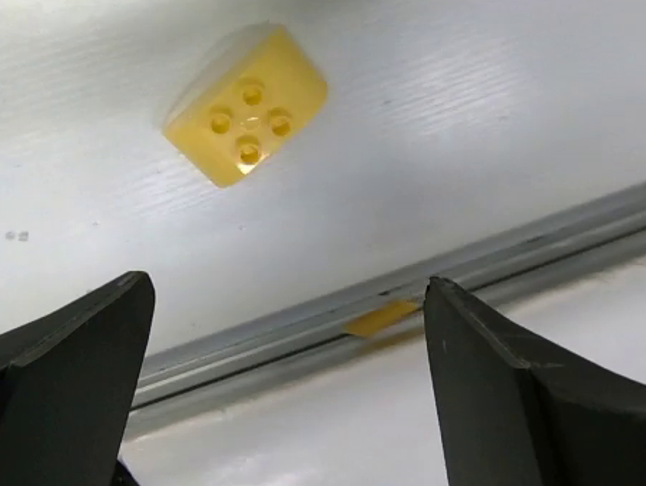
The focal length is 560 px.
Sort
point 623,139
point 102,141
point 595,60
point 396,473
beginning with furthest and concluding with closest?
1. point 396,473
2. point 623,139
3. point 595,60
4. point 102,141

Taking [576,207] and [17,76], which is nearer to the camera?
[17,76]

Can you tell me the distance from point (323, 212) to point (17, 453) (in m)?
0.19

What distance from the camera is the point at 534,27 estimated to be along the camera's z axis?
0.769 feet

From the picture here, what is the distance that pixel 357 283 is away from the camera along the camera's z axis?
28.2 cm

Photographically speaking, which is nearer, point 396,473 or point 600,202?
point 600,202

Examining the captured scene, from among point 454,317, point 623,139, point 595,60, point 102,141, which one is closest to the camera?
point 454,317

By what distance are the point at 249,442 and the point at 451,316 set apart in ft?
0.74

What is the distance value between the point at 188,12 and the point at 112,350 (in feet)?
0.45

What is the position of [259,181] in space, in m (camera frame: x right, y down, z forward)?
(-0.027, -0.027, 0.243)

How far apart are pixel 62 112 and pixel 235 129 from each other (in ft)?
0.22

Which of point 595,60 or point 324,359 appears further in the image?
point 324,359

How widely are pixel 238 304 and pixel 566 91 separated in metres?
0.18

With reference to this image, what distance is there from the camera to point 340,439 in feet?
1.08

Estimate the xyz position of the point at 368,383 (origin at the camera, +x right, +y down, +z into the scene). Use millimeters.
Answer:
(25, 76, 310)

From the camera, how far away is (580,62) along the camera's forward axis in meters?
0.25

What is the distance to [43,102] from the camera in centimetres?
20.8

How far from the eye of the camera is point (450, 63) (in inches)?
9.23

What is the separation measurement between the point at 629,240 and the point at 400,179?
5.49 inches

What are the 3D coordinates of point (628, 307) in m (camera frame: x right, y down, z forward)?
(0.171, 0.036, 0.321)

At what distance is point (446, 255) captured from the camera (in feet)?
0.94

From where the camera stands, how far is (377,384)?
312 mm

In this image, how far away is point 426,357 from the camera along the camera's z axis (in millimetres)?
309
